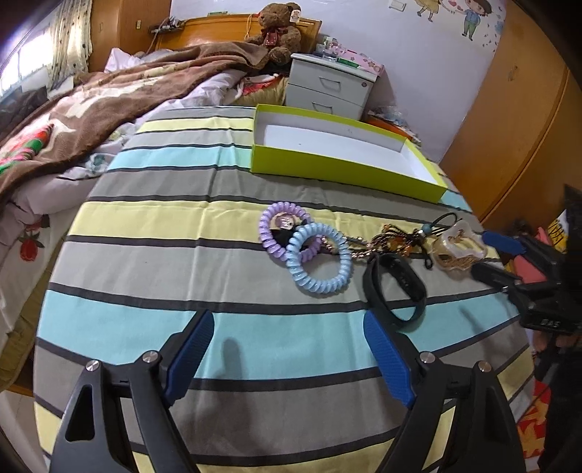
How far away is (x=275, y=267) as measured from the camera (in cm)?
16.9

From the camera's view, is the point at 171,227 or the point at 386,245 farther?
the point at 386,245

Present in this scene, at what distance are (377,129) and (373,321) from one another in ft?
1.166

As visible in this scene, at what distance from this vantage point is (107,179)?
0.188 meters

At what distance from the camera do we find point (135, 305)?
0.128m

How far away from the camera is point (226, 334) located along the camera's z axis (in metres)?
0.132

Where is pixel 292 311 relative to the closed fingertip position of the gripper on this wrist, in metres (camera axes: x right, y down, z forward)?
(0.003, 0.007, 0.021)

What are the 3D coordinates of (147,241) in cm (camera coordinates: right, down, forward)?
(-11.5, -0.7, 15.8)

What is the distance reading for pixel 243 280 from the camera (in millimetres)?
157

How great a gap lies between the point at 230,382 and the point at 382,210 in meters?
0.225

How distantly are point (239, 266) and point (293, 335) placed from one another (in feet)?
0.207

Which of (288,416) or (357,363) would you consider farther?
(357,363)

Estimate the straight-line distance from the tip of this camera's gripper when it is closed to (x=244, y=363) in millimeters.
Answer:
44

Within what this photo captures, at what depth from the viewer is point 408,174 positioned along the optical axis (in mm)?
316

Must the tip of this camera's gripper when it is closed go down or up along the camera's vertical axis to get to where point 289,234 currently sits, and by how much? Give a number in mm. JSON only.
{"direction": "up", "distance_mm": 47}

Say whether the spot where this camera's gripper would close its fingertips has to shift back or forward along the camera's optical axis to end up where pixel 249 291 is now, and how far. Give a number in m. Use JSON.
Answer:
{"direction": "forward", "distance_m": 0.023}

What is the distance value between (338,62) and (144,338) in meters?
1.292

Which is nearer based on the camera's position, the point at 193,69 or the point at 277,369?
the point at 277,369

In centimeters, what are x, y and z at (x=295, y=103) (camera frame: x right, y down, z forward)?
(3.8, -72.5, 93.3)

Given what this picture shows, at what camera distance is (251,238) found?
180 millimetres

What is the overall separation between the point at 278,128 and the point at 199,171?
0.158m

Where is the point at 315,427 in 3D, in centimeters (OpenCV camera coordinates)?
(1.7, 10.9, 10.5)

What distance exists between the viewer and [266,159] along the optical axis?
21.6 centimetres

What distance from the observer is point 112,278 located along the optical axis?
133mm

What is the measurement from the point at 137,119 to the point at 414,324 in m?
0.659

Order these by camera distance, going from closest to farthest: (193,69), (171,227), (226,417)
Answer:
(226,417) < (171,227) < (193,69)

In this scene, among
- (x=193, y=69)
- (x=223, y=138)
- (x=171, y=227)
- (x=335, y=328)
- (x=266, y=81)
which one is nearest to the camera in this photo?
(x=335, y=328)
